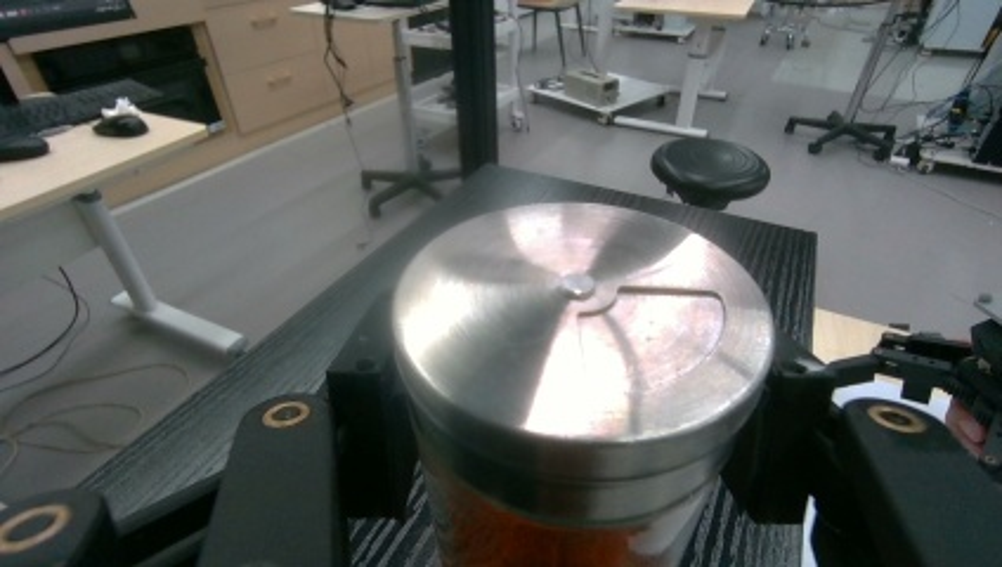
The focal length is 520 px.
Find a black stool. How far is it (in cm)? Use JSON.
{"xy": [707, 171], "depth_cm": 137.6}
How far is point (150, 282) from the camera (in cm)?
171.4
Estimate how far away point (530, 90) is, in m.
3.04
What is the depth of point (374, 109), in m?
3.05
